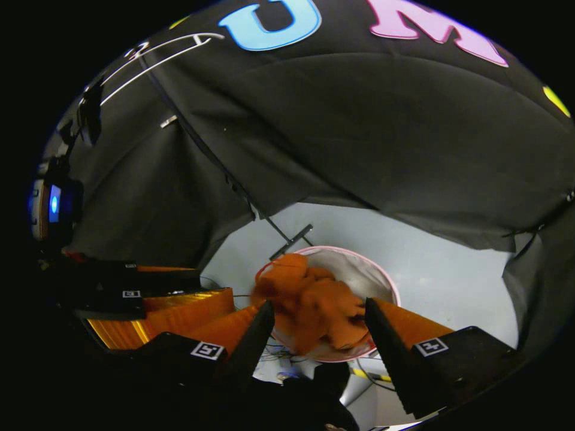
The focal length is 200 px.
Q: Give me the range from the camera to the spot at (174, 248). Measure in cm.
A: Around 113.2cm.
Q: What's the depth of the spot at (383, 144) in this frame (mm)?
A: Estimated at 541mm.
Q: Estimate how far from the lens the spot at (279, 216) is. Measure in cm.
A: The spot at (279, 216) sits about 138.5cm away.
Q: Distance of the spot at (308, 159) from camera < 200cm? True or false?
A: True
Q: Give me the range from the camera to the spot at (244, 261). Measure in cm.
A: Approximately 131.9cm.
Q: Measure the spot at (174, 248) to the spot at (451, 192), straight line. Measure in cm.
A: My estimate is 157.2cm.
